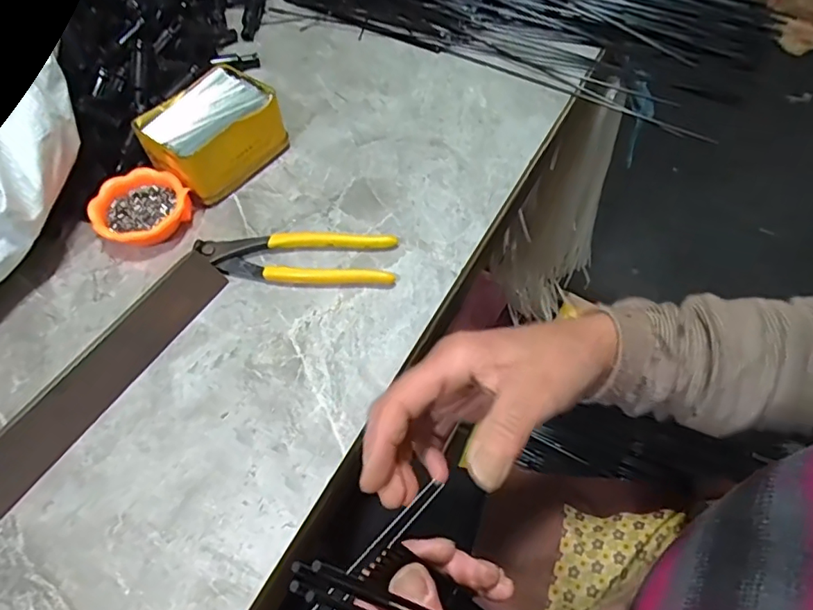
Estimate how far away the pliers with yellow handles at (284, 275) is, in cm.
43.8
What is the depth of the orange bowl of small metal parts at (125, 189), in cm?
45.8
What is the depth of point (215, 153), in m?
0.458
